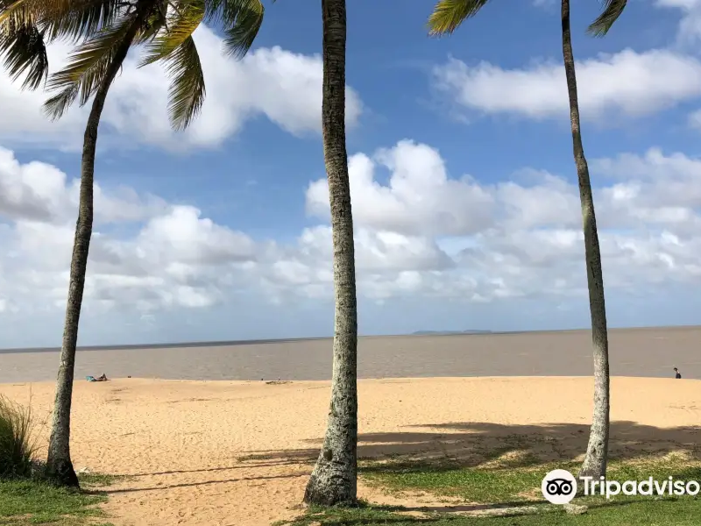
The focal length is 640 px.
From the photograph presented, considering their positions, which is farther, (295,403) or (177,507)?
(295,403)

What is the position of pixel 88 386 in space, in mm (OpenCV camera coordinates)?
(-11989, 5643, 29198)

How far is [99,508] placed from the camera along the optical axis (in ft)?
31.3

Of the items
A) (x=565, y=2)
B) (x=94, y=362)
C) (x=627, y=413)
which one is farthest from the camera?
(x=94, y=362)

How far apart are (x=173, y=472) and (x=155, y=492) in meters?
1.68

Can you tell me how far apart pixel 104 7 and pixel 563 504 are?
36.6ft

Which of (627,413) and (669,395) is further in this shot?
(669,395)

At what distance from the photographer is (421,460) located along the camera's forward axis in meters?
13.8

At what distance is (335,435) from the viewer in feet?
29.4

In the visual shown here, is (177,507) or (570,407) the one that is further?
(570,407)

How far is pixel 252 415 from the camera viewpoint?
21204 millimetres

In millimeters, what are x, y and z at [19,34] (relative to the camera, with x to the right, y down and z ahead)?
(-5863, -4045, 11280)

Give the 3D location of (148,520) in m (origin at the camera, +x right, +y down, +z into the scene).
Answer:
(-2.90, 3.69, 9.14)

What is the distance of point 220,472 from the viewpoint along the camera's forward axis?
12640mm

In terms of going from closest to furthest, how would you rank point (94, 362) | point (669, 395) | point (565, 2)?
point (565, 2)
point (669, 395)
point (94, 362)

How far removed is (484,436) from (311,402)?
9.18m

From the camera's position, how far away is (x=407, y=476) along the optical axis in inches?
476

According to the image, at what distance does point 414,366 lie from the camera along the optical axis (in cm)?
4799

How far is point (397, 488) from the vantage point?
11.0m

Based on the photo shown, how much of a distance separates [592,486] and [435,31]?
854cm

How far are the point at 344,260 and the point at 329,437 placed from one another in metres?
2.50

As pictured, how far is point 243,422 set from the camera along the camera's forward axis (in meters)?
19.7

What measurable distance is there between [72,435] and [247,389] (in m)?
12.2
